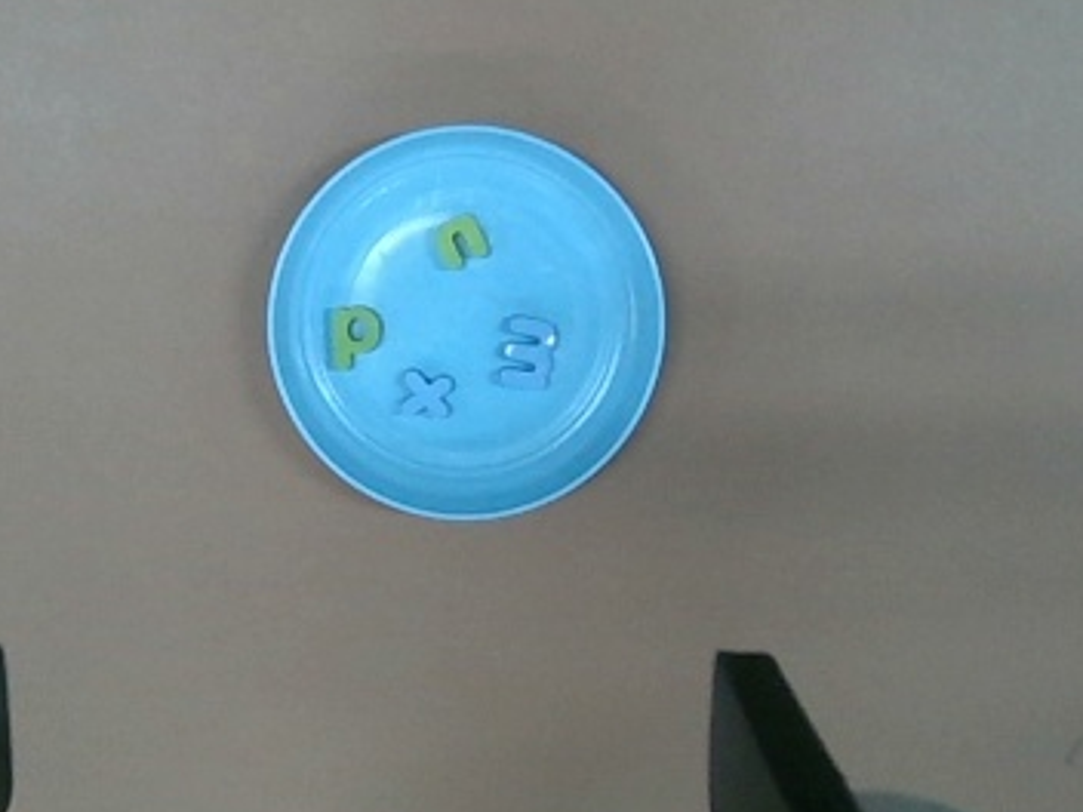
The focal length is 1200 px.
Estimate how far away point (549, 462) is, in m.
0.614
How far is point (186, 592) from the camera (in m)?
0.631
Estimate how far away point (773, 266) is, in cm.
62.8
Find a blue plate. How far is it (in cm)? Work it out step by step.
Location: (469, 287)
Edges: (269, 322), (663, 322)
Span in pixels = 663 - 269 = 394 px
Physical span ~ 19.8 cm
Depth = focal length * physical span / span in pixels = 1200 * 19.8 / 394 = 60.3 cm
